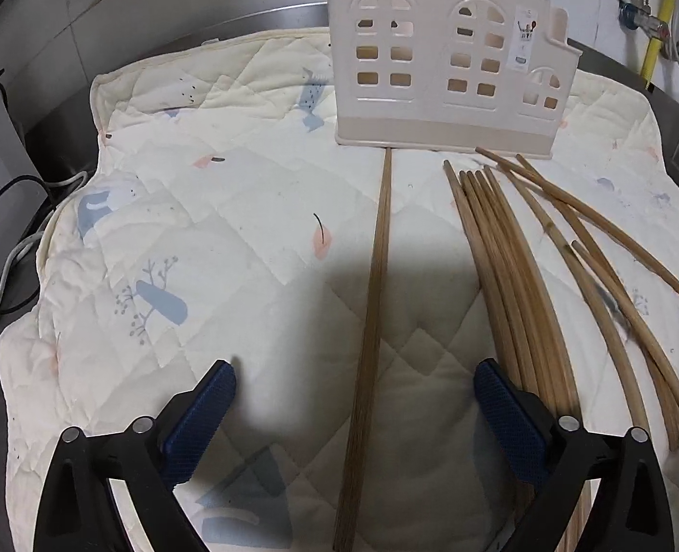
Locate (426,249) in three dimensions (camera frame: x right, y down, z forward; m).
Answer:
(0.044, -0.014, 0.146)

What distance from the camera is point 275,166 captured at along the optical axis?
202 millimetres

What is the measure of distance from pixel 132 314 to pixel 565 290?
0.770 ft

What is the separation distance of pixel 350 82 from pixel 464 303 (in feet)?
0.521

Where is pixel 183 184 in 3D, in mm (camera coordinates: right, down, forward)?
(-123, -72, 202)

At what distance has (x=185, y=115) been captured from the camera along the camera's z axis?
0.240 m

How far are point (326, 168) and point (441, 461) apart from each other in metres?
0.183

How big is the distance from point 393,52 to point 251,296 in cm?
17.0

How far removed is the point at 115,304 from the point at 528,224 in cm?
25.0

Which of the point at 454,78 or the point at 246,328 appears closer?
the point at 246,328

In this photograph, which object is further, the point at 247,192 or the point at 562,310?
the point at 247,192

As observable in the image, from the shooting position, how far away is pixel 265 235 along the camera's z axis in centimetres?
16.1

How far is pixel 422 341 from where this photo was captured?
117 millimetres

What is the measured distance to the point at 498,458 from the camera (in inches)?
3.31

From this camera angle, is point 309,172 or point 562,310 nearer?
point 562,310

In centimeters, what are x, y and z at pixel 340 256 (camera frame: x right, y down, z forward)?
(0.1, -1.0, 14.7)

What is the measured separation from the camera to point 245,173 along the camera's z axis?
200mm

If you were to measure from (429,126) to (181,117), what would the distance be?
9.41 inches

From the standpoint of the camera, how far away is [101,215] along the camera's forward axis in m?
0.189

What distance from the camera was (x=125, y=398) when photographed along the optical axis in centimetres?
10.8

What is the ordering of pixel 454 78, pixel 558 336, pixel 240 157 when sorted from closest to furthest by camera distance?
pixel 558 336 < pixel 454 78 < pixel 240 157

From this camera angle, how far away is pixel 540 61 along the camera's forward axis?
12.9cm

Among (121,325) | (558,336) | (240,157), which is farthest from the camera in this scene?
(240,157)
